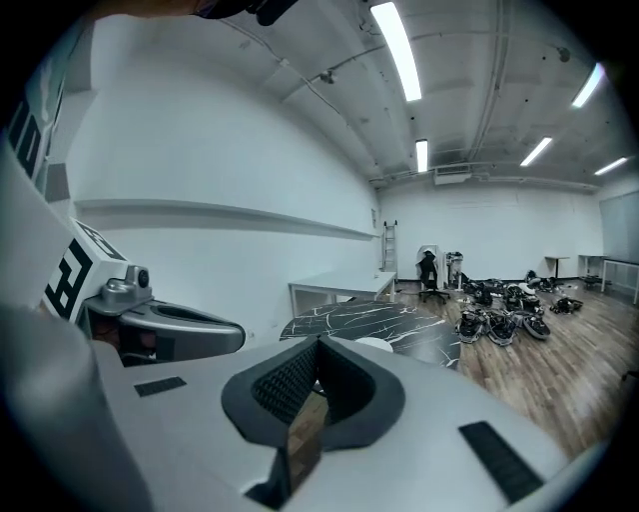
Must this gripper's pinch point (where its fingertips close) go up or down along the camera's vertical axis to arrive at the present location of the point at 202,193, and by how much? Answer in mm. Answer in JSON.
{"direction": "up", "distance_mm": 504}

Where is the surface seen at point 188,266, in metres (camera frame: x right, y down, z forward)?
(-0.965, 0.058, 0.889)

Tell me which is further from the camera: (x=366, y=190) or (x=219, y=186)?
(x=366, y=190)

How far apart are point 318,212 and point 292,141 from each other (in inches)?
38.13

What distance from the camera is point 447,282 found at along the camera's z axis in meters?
2.19

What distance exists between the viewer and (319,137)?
205.7 cm

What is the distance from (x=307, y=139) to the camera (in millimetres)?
1819

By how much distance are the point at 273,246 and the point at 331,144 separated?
226.4cm

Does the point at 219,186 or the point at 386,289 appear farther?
the point at 386,289

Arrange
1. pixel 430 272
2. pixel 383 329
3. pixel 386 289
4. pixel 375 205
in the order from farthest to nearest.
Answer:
pixel 375 205, pixel 386 289, pixel 430 272, pixel 383 329

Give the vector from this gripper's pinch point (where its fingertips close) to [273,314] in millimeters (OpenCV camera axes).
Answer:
(-498, 535, 1390)

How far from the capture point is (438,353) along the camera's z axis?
39.5 cm

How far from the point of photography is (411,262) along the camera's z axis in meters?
4.20

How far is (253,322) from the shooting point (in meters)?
1.30

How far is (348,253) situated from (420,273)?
60.34 inches

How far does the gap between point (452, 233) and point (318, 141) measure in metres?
4.17

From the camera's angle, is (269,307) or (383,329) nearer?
(383,329)

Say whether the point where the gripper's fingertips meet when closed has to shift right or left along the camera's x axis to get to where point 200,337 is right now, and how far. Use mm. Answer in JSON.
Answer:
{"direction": "left", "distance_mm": 92}

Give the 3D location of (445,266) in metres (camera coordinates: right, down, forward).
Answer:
(2.178, 0.139, 2.206)

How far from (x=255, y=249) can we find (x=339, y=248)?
1.65 metres

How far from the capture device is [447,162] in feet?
9.63

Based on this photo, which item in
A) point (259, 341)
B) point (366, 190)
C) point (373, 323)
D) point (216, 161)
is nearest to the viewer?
point (373, 323)

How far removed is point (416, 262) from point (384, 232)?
2210 mm

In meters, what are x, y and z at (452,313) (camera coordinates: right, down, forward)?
(2.107, 0.880, 1.890)

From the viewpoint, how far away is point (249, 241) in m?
1.32

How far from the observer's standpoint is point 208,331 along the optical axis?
0.10m

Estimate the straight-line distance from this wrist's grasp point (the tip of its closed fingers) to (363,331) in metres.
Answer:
0.63
